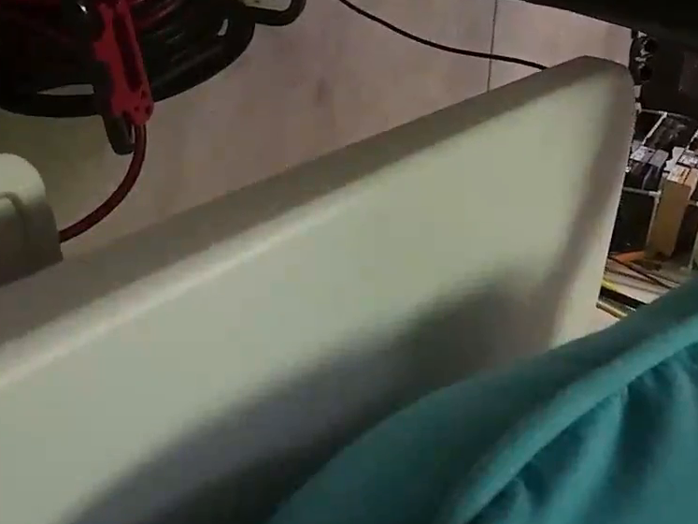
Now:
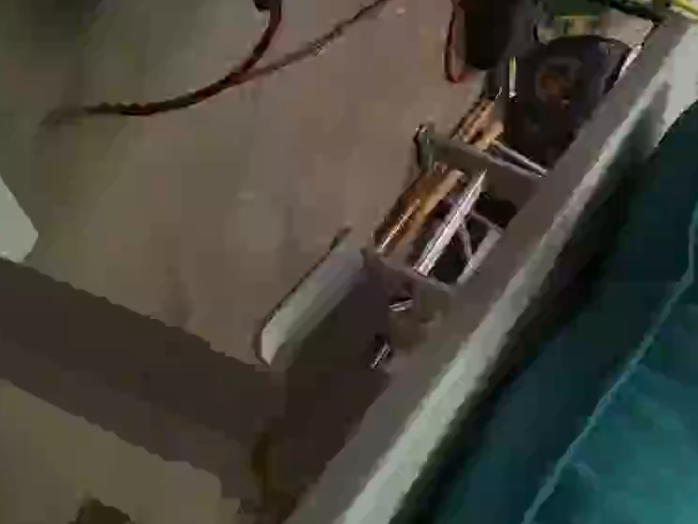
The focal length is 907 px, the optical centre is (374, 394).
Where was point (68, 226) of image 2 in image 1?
out of view
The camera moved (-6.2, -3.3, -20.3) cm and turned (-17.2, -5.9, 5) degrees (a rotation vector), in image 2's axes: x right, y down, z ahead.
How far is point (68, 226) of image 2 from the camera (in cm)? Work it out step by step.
Same point in image 1: out of view, so can't triangulate
Depth by eye ~ 118.2 cm
